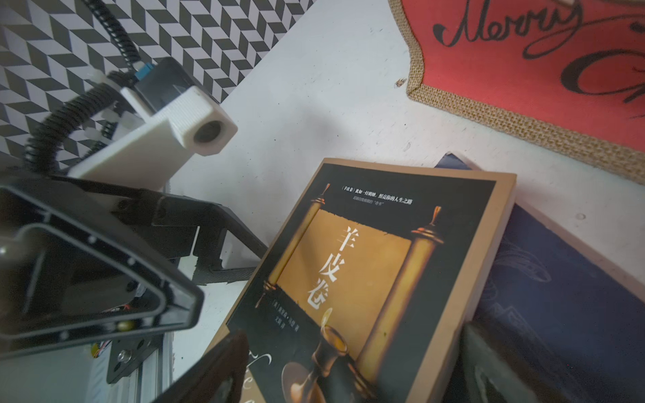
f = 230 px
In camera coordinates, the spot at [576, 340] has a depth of 8.1 centimetres.
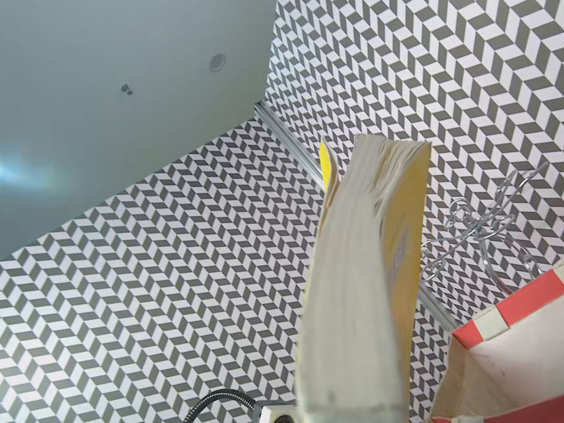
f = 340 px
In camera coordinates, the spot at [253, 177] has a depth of 97.8 centimetres.
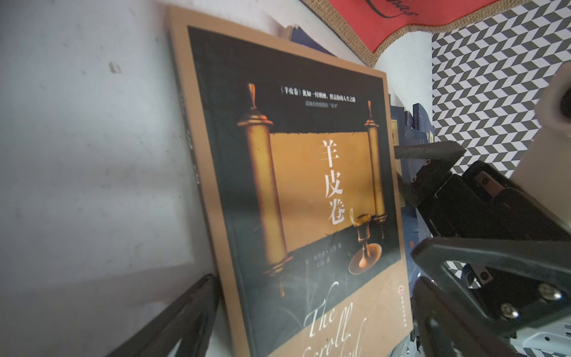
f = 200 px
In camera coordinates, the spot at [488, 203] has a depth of 15.8 centimetres.
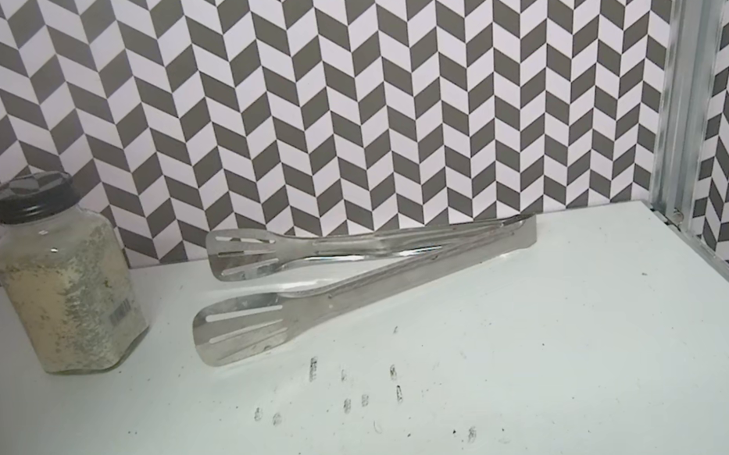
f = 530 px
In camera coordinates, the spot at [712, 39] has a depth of 44.5 centimetres.
